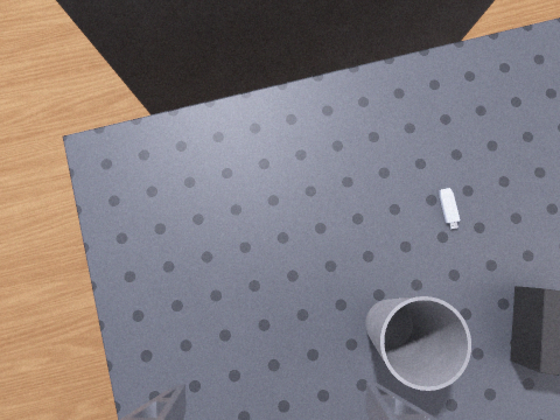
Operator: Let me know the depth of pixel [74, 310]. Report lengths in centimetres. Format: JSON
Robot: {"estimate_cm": 136.0}
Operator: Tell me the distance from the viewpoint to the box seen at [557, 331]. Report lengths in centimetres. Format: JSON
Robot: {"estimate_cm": 39.2}
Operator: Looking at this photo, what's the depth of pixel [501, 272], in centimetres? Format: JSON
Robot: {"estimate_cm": 44.9}
